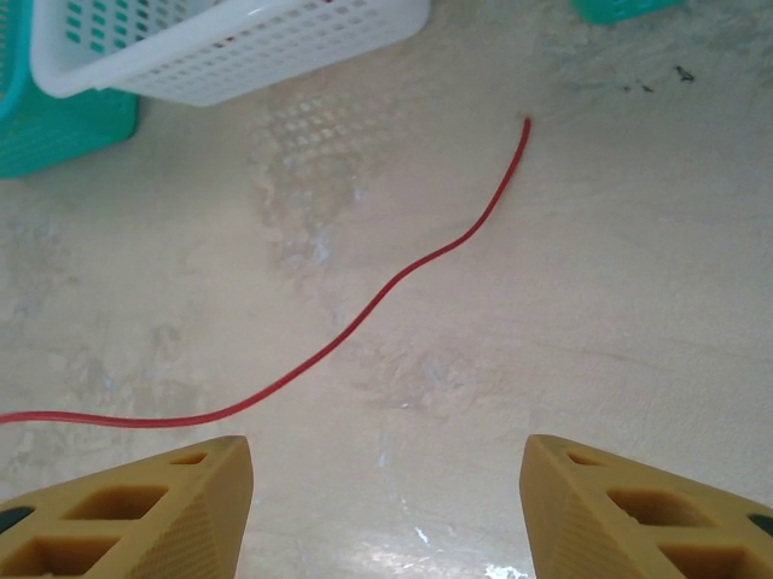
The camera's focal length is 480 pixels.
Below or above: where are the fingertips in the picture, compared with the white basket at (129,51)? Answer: Below
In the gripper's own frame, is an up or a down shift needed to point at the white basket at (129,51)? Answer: Up
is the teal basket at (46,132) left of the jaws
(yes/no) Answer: Yes
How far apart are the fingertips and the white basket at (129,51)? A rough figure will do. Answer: About 10 inches
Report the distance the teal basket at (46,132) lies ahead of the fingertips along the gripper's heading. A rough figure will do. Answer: About 12 inches
